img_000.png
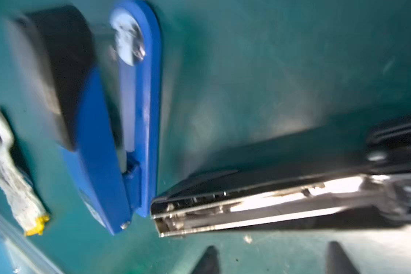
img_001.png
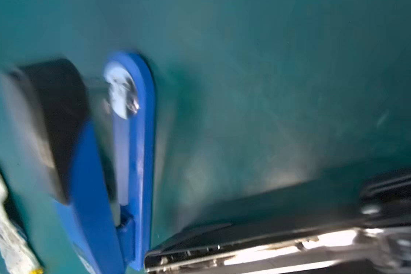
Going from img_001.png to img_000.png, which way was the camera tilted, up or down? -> down
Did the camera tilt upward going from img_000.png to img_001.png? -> yes
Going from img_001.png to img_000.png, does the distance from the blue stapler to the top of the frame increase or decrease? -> decrease
